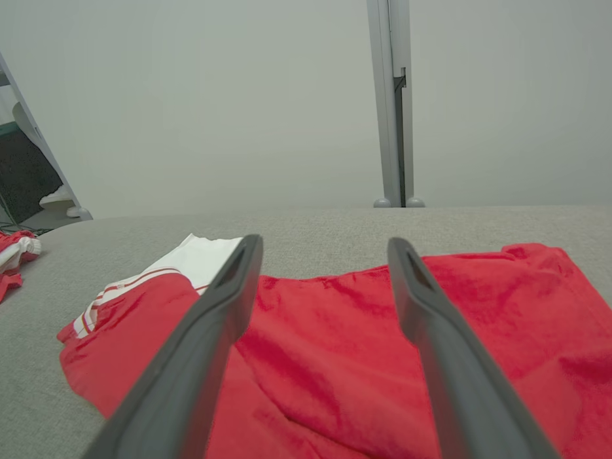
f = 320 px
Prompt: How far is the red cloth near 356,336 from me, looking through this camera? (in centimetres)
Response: 21.4cm.

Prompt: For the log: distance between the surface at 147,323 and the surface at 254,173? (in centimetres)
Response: 59.1cm.

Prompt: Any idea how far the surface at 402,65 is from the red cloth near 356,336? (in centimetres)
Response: 52.1cm.

